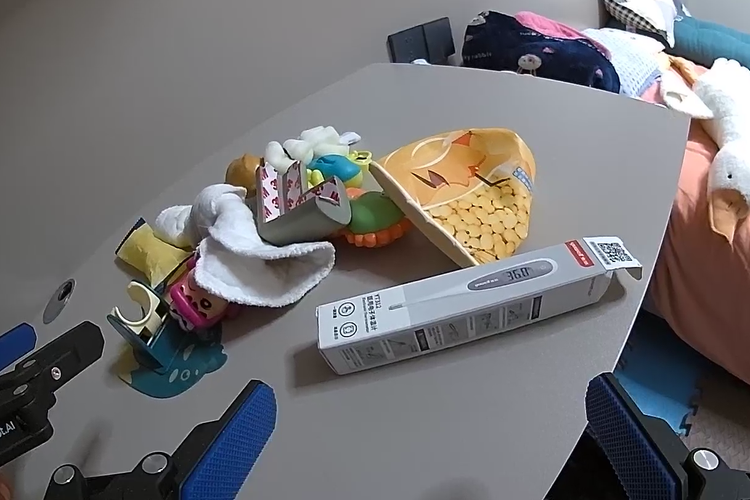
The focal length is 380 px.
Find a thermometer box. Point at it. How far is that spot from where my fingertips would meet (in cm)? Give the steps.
Where the fingertips would meet: at (433, 378), depth ≈ 12.9 cm
Thermometer box: at (376, 328), depth ≈ 16.7 cm
Ahead = object depth - fingertip depth = 16.7 - 12.9 = 3.8 cm
Right of the fingertips ≈ -2.5 cm
Down from the fingertips ≈ -1.2 cm
Straight-line distance = sqrt(ahead^2 + right^2 + down^2) = sqrt(3.8^2 + (-2.5)^2 + (-1.2)^2) = 4.7 cm
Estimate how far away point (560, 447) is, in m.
0.142
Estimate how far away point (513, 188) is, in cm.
21.5
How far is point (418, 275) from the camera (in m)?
0.221
